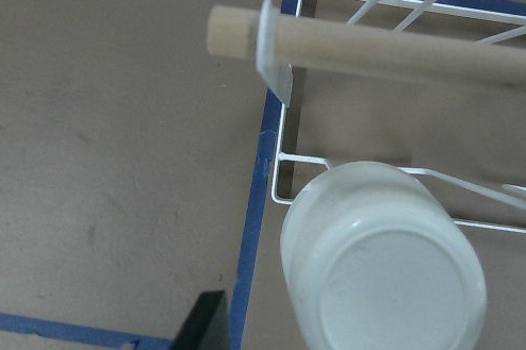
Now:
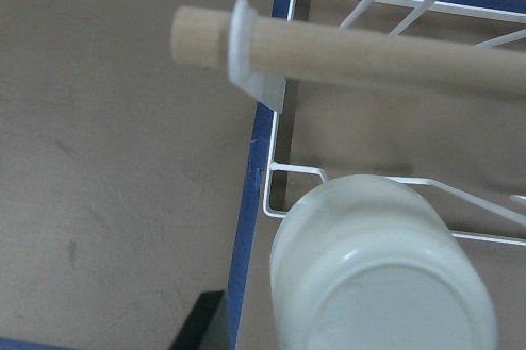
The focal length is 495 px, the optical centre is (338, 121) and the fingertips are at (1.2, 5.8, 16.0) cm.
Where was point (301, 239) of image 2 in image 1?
[313, 213]
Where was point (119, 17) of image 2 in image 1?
[136, 16]
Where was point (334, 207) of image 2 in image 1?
[342, 186]
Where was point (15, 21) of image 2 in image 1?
[38, 20]
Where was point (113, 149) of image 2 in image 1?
[130, 140]
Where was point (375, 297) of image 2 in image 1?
[379, 259]
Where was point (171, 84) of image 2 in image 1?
[184, 78]
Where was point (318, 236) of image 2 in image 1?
[329, 209]
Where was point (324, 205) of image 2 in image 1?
[332, 184]
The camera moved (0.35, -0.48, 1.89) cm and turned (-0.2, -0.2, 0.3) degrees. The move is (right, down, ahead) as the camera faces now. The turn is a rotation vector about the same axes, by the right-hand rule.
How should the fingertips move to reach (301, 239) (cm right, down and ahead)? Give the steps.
In image 1: (313, 213)
Lens distortion: small
Without the rotation = (313, 213) rotated by (0.2, 0.2, -0.3) degrees = (315, 211)
Parallax in y = 211 − 239 = -28 px
Pixels from centre = 211 − 121 = 90 px
Depth = (focal length × move down − pixels from centre × move ahead) / parallax = (495 × (-0.48) − 90 × 1.89) / (-28) = (-237.6 − 170.1) / (-28) = -407.7 / (-28) = 14.6 cm
Right of the camera = (x − centre x) × depth / focal length = (301 − 338) × 14.6 / 495 = -1.1 cm
Down from the camera = (y − centre y) × depth / focal length = (239 − 121) × 14.6 / 495 = 3.5 cm
From the fingertips = (right, down, depth) − fingertips = (-1.1, 3.5, 14.6) − (1.2, 5.8, 16.0) = (-2.3, -2.3, -1.4) cm
Between the fingers? no
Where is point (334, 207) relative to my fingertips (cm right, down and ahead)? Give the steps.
In image 1: (342, 186)
Lens distortion: small
Without the rotation = (342, 186) rotated by (0.2, 0.2, -0.3) degrees = (344, 184)
Parallax in y = 184 − 207 = -23 px
Pixels from centre = 184 − 121 = 63 px
Depth = (focal length × move down − pixels from centre × move ahead) / parallax = (495 × (-0.48) − 63 × 1.89) / (-23) = (-237.6 − 119.07) / (-23) = -356.67 / (-23) = 15.5 cm
Right of the camera = (x − centre x) × depth / focal length = (334 − 338) × 15.5 / 495 = -0.1 cm
Down from the camera = (y − centre y) × depth / focal length = (207 − 121) × 15.5 / 495 = 2.7 cm
From the fingertips = (right, down, depth) − fingertips = (-0.1, 2.7, 15.5) − (1.2, 5.8, 16.0) = (-1.3, -3.1, -0.5) cm
Between the fingers? no
